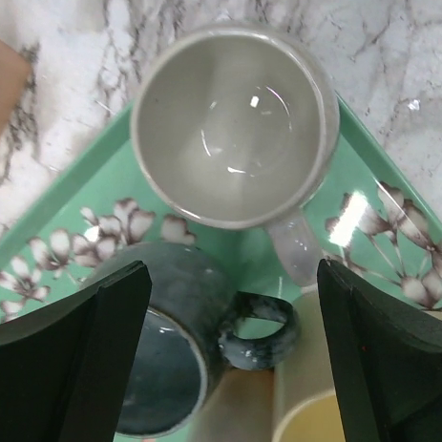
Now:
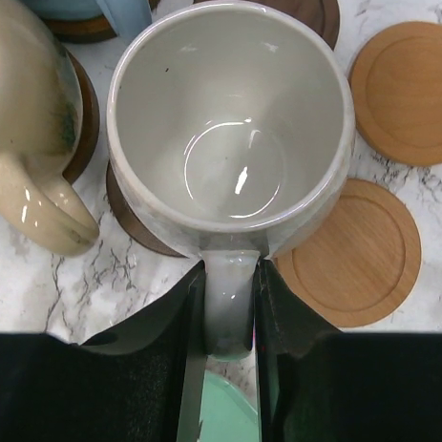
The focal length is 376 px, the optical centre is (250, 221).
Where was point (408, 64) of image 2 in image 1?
out of view
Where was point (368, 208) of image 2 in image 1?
out of view
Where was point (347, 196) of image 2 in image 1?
out of view
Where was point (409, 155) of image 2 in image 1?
out of view
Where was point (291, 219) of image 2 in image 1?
moved
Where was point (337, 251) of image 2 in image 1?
out of view
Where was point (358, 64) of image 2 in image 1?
out of view
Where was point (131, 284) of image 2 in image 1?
out of view
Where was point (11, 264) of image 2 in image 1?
out of view
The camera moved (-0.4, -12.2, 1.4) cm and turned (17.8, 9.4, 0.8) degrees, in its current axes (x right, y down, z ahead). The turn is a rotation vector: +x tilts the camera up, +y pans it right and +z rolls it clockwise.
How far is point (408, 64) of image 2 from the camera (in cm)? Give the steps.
Same point in image 1: out of view, so can't triangulate
Depth by eye ≈ 23.0 cm
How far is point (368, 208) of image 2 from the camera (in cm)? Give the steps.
Same point in image 1: out of view, so can't triangulate
Depth by eye ≈ 22.6 cm
